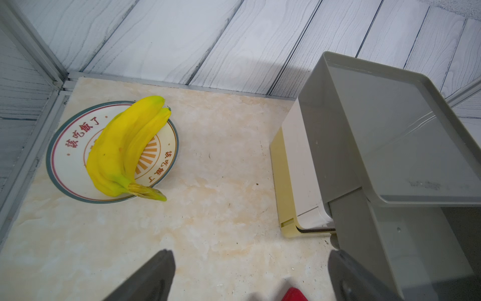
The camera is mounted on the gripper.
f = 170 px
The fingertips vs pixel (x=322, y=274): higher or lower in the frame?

higher

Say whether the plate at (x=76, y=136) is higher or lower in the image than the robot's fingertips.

higher

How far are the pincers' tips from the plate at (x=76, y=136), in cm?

37.9 cm

